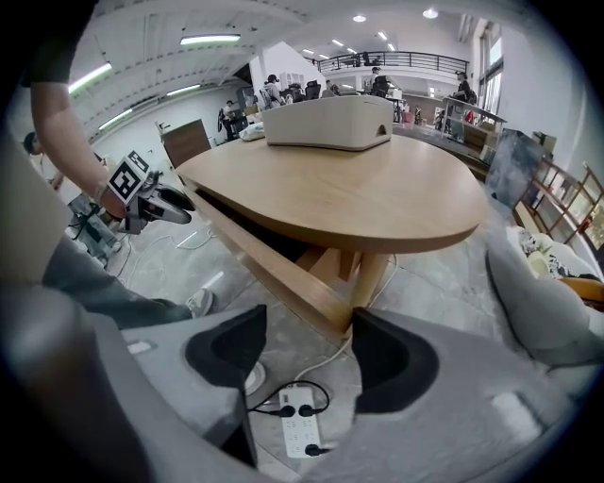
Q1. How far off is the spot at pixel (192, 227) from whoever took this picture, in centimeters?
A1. 93.6

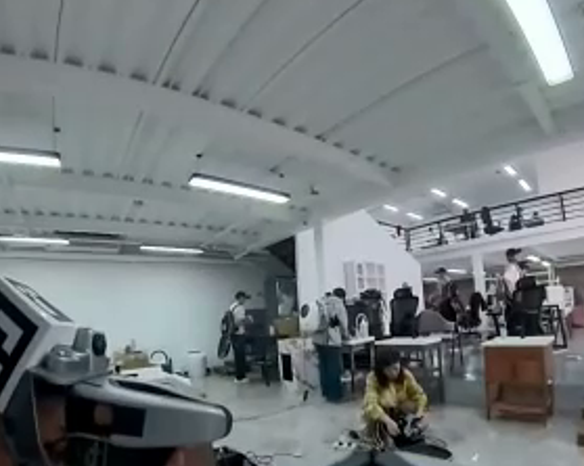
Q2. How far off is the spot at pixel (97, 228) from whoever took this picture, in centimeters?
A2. 505.1

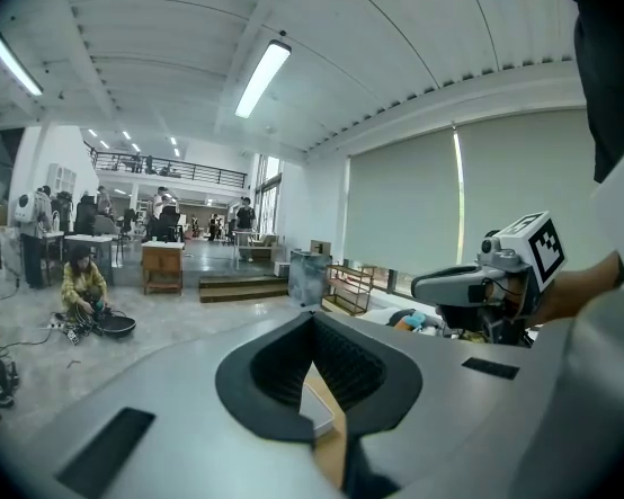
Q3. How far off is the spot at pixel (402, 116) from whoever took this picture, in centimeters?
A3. 169.0

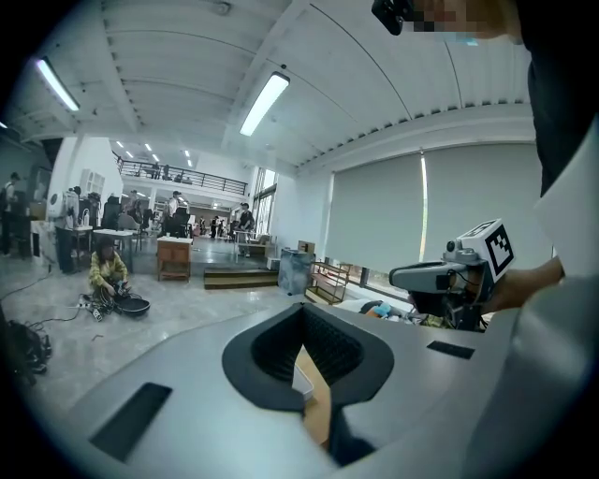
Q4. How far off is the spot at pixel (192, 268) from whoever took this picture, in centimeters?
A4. 255.5

